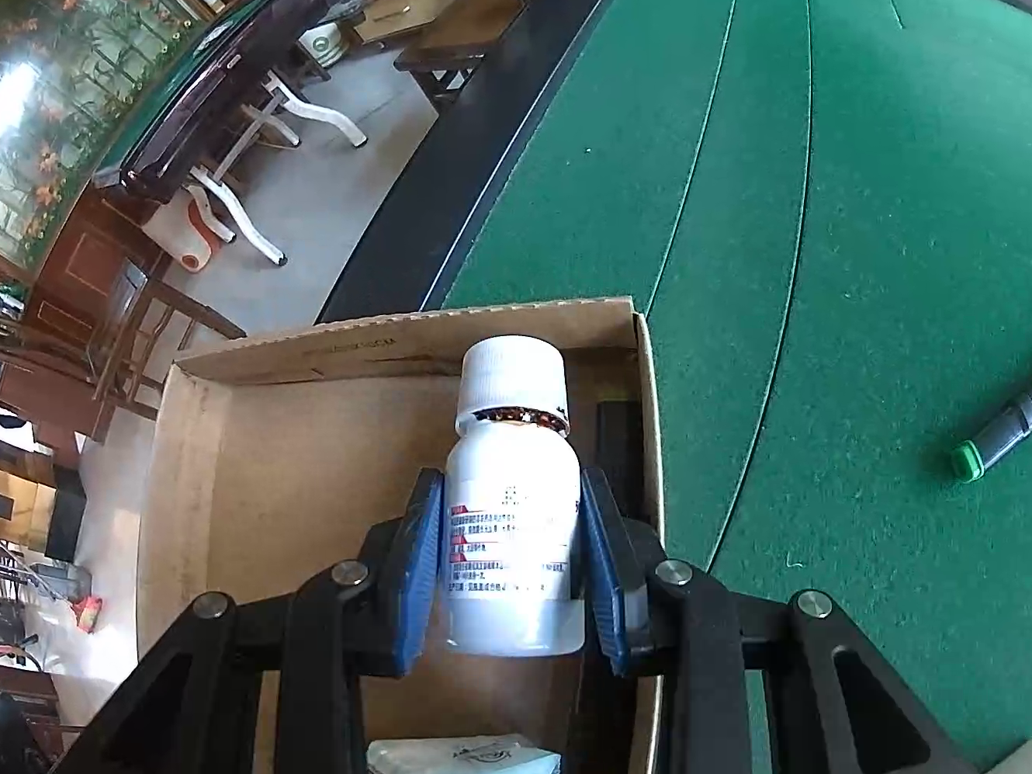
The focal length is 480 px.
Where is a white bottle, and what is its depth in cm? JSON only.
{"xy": [513, 508], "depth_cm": 9.9}
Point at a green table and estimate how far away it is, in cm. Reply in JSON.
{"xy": [788, 182], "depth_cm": 16.3}
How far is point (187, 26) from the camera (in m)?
1.810
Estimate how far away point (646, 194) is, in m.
0.187
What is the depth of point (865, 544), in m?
0.108
